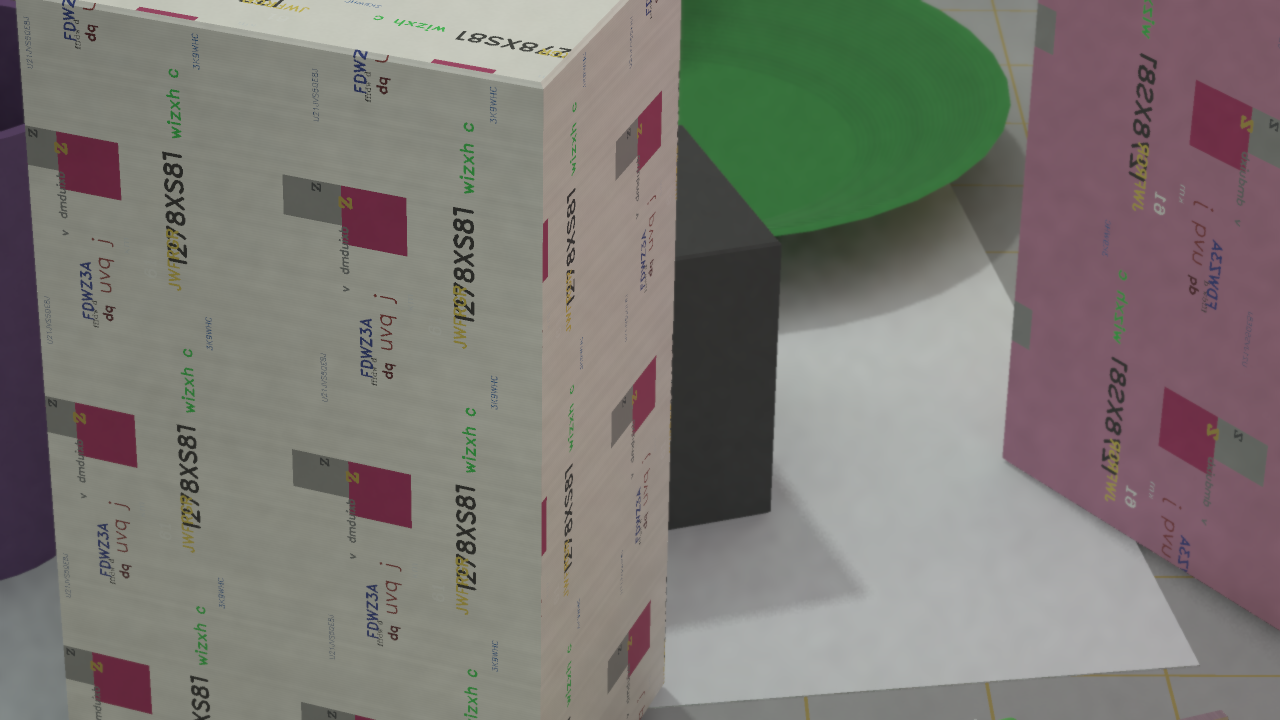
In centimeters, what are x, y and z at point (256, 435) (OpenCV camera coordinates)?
(-6.8, 1.3, 63.4)

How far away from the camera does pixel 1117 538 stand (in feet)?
2.500

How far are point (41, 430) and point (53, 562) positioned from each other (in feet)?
0.112

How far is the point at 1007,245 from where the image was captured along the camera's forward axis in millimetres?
880

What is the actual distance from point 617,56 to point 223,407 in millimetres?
95

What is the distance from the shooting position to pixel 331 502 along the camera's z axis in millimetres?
635

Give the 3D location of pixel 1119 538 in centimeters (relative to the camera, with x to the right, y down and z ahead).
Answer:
(10.2, 3.8, 76.2)

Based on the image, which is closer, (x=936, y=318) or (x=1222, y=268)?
(x=1222, y=268)

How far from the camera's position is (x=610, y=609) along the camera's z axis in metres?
0.668

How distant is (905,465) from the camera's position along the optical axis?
0.787m

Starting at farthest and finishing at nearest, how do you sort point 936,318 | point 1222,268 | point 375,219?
point 936,318, point 1222,268, point 375,219

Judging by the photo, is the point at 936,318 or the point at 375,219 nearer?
the point at 375,219

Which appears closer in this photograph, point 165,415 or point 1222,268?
point 165,415

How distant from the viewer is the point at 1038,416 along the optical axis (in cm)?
77.4

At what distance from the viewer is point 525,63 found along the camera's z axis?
0.587m

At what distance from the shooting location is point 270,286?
2.028 ft

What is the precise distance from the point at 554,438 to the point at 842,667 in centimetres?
12.4

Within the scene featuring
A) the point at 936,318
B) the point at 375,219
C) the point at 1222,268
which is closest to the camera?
the point at 375,219

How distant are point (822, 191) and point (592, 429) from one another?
10.54 inches

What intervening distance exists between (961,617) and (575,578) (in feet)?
0.393

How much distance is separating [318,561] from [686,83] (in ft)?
1.088

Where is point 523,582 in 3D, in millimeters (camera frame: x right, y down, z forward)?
(-20, 39, 628)

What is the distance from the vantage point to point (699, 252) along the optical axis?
73.1 centimetres
